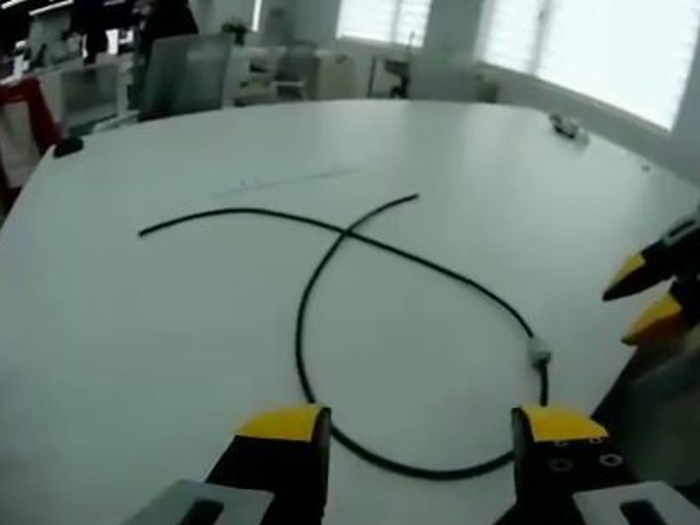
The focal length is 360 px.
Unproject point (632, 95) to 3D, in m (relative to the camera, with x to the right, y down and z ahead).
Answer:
(1.685, -1.039, 1.520)

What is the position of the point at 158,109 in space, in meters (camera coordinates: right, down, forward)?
(-0.820, -0.602, 1.242)

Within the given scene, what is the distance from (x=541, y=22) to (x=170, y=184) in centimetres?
255.9

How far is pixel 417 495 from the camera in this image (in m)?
0.22

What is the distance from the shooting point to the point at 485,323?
0.37m

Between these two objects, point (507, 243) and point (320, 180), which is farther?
point (320, 180)

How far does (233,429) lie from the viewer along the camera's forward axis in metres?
0.26

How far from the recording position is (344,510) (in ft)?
0.69

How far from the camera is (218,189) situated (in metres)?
0.58

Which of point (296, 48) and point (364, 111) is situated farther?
point (296, 48)

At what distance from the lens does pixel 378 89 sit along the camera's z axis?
117.39 inches

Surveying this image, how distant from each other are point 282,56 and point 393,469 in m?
3.00

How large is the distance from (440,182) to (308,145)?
0.32 meters

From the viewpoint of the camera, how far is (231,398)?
28.0 cm

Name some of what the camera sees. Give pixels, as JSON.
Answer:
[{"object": "small pale cable gland", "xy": [541, 349]}]

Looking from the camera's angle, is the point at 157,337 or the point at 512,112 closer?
the point at 157,337

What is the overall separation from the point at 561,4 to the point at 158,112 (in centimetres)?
249.4

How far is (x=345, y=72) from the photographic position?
2.94 m
